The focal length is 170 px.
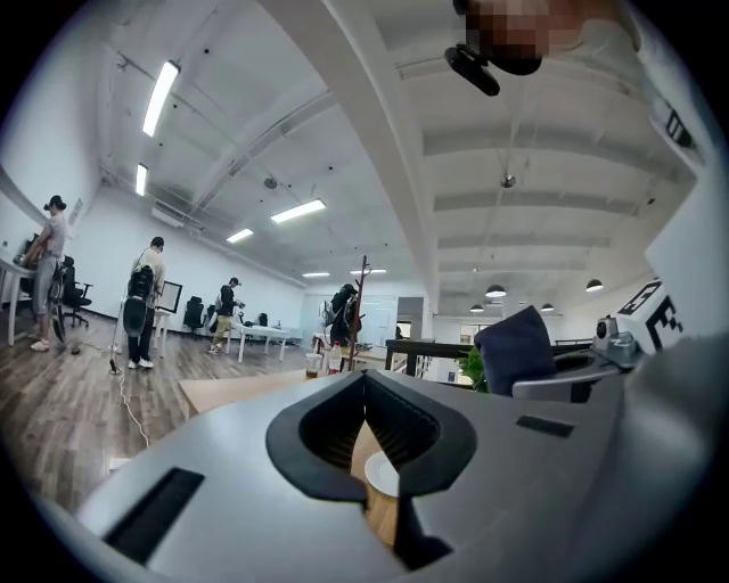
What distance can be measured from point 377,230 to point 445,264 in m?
2.691

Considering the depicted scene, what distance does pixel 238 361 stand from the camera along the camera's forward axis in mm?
3035

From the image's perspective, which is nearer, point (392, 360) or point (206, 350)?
point (392, 360)

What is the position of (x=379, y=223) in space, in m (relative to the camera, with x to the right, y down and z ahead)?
(0.428, -1.647, 4.172)

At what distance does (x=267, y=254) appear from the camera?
215.97 inches

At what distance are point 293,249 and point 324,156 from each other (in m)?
3.900

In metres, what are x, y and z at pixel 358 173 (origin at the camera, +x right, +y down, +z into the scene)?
(-0.083, -2.097, 2.790)

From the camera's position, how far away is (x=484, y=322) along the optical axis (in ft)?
17.659

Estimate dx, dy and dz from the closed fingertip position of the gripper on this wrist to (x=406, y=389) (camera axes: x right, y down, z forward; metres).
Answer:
(0.015, 0.000, -0.027)

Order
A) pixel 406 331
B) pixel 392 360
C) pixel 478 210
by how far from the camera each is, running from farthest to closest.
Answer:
pixel 406 331 > pixel 478 210 > pixel 392 360

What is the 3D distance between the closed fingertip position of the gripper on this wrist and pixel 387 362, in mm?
1045

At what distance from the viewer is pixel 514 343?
132mm

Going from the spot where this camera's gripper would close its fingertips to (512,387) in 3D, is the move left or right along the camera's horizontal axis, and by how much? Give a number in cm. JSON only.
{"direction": "right", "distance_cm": 14.0}

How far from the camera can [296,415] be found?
0.057 metres

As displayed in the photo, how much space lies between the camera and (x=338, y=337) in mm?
2293

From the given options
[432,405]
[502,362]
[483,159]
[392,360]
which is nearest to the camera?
[432,405]

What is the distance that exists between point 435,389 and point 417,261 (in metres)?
2.597

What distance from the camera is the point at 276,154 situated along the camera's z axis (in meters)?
2.306

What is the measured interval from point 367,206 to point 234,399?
12.824ft

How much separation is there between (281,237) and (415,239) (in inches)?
176.98

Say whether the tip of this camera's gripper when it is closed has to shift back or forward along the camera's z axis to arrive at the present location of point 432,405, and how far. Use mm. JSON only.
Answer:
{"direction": "back", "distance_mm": 48}

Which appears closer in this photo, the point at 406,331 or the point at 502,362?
the point at 502,362

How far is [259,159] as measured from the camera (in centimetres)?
236.4

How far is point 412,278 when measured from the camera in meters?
5.675

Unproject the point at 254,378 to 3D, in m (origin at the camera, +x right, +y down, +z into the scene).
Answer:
(-0.495, 0.411, 0.663)

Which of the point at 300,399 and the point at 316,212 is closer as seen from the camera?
the point at 300,399

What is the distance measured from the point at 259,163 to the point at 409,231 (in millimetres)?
2949
